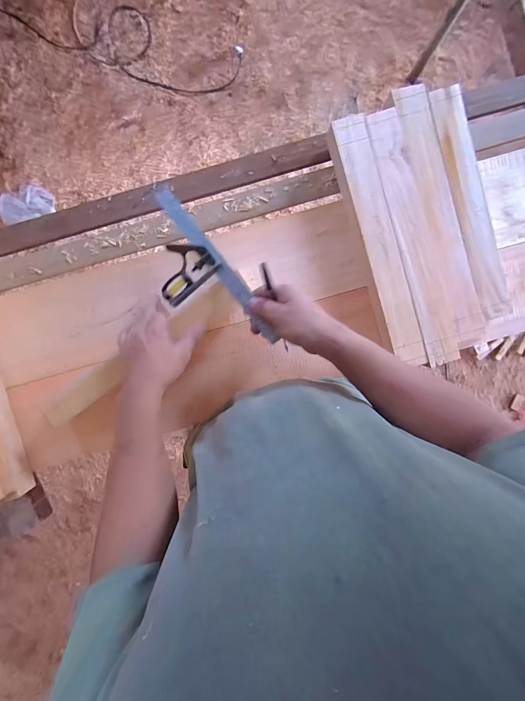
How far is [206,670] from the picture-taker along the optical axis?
155mm

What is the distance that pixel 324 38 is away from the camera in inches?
48.31

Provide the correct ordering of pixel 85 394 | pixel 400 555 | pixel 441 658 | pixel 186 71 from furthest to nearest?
pixel 186 71 → pixel 85 394 → pixel 400 555 → pixel 441 658

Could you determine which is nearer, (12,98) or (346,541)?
(346,541)

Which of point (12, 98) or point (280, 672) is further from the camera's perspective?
point (12, 98)

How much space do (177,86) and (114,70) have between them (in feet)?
0.865

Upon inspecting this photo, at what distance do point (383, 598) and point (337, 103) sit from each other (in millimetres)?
1614

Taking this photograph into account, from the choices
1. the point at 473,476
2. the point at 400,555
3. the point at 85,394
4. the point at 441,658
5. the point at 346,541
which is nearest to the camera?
the point at 441,658

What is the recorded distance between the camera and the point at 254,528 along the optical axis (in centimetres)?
23.0

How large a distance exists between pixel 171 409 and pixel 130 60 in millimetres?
1510

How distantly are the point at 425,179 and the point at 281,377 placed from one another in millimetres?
387

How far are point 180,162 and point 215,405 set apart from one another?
46.64 inches

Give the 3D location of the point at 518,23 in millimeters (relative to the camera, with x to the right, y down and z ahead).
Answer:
(438, -559, 513)

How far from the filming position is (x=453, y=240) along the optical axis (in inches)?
18.65

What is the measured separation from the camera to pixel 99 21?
119.9 cm

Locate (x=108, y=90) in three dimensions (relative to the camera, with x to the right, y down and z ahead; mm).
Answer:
(-637, -1076, 1240)

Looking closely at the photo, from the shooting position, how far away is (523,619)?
0.135 meters

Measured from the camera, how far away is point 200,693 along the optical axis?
5.86 inches

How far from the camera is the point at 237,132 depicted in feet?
4.151

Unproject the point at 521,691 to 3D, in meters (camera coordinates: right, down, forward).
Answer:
(0.104, 0.137, 0.120)

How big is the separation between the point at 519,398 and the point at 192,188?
1645 mm

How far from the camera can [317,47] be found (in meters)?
1.232

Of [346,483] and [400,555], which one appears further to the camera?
[346,483]
